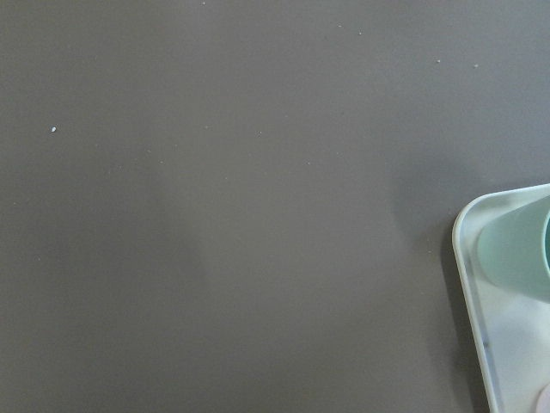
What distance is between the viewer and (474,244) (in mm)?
298

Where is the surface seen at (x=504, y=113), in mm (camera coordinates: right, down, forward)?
(183, -76, 319)

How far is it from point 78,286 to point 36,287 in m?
0.028

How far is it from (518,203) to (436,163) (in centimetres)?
6.8

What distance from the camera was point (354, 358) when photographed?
28.4 centimetres

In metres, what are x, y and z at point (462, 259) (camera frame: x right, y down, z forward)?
(0.138, 0.037, 0.295)

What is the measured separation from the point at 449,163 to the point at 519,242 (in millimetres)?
88

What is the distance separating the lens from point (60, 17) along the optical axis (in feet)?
0.995

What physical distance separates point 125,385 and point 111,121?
0.613 ft

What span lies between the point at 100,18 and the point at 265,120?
0.488 feet

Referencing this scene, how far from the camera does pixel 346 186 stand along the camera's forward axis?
30.1 centimetres

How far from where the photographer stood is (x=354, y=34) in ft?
1.045

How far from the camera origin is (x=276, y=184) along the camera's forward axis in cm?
29.7

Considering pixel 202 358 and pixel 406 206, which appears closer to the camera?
pixel 202 358

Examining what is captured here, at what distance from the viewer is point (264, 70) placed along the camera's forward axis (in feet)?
1.014

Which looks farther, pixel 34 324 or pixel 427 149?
pixel 427 149

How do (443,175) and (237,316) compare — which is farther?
(443,175)

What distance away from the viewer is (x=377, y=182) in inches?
11.93

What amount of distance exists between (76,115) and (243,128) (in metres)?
0.123

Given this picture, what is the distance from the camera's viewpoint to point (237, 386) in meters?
0.276

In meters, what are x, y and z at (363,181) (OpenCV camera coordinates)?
(0.066, -0.021, 0.303)
